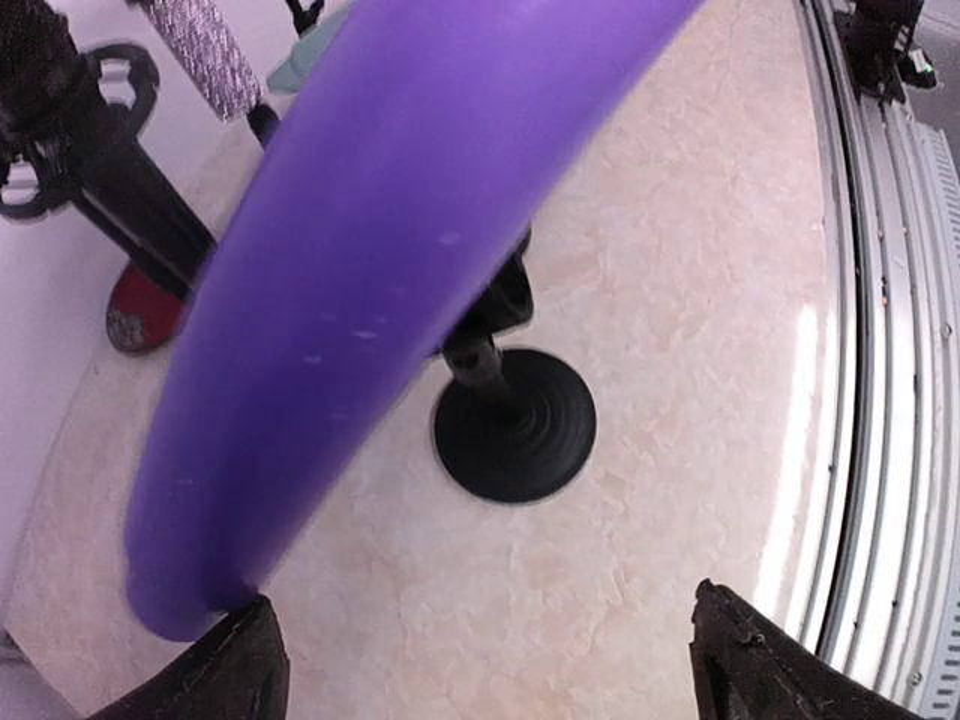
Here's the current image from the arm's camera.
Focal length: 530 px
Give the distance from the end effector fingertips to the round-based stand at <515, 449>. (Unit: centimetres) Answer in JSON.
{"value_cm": 26.1}
